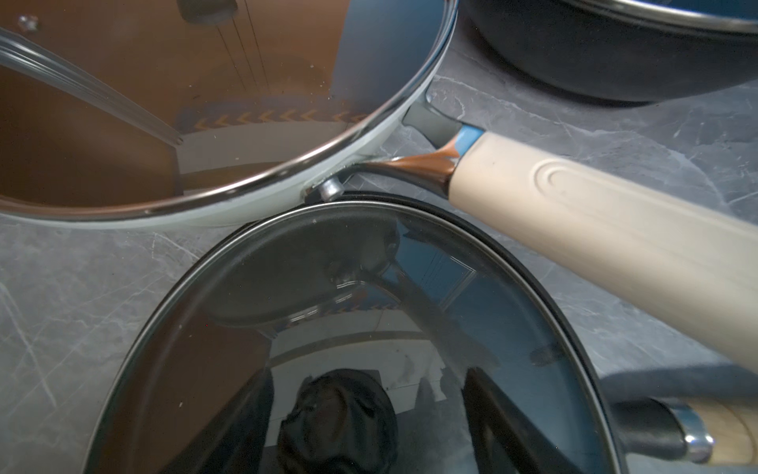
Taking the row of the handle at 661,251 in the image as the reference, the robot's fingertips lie below it.
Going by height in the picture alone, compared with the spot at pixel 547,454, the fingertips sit higher.
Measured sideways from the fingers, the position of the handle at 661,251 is 7.8 centimetres to the right.
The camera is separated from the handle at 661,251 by 7.1 centimetres.
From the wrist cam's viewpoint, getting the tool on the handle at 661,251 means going up.
